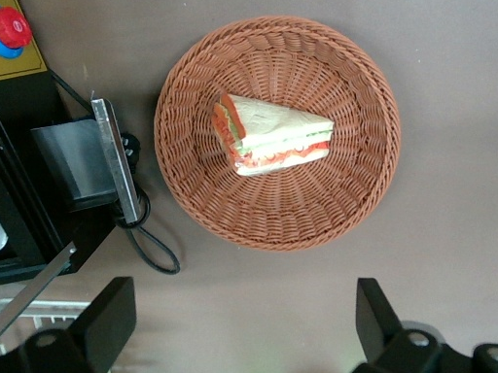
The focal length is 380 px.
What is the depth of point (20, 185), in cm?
39.5
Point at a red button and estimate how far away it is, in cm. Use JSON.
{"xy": [0, 26], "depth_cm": 38.4}
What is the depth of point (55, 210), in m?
0.435
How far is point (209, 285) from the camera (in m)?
0.601
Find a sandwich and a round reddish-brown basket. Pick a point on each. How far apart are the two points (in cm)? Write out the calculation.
Sandwich: at (274, 135), depth: about 38.9 cm
Round reddish-brown basket: at (196, 186), depth: about 50.2 cm
Offset across the image: about 12.0 cm
Depth offset = 50.2 - 38.9 = 11.3 cm
Total distance = sqrt(offset across the image^2 + depth offset^2) = sqrt(12.0^2 + 11.3^2) = 16.5 cm
